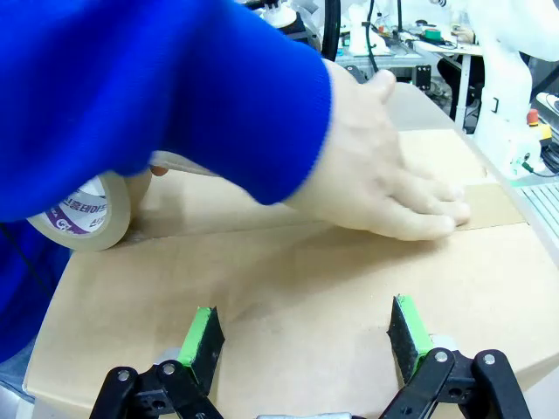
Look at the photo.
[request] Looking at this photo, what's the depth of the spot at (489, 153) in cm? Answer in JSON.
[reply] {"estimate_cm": 58.3}
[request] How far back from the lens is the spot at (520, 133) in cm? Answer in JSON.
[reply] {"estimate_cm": 53.1}
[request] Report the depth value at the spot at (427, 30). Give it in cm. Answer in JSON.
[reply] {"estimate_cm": 139.3}
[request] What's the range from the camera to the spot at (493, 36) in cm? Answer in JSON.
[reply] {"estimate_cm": 46.2}
